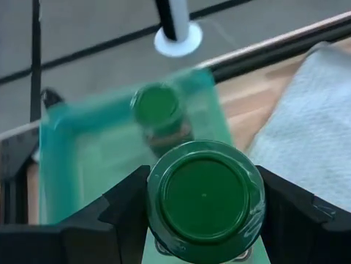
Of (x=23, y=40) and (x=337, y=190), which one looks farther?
(x=23, y=40)

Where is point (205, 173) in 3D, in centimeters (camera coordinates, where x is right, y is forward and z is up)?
(1.1, 8.9, -1.6)

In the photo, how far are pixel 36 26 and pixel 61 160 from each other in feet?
6.616

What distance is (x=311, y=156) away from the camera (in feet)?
0.774

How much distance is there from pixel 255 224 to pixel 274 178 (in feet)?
0.062

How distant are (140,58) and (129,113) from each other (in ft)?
4.186

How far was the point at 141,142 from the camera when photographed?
300mm

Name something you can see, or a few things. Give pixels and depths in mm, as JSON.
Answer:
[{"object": "green-capped jar", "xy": [204, 194], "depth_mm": 86}]

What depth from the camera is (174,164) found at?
9.2 centimetres

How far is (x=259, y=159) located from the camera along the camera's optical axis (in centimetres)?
24.1

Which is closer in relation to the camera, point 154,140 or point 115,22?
point 154,140

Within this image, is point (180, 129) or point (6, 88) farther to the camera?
point (6, 88)

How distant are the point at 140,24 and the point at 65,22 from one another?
61.4 centimetres

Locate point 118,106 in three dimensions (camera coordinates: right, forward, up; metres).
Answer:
(-0.068, 0.283, 0.030)

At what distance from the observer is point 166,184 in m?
0.089

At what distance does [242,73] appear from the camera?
12.44 inches

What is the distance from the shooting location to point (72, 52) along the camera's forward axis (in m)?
1.638

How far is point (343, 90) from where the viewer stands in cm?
25.2
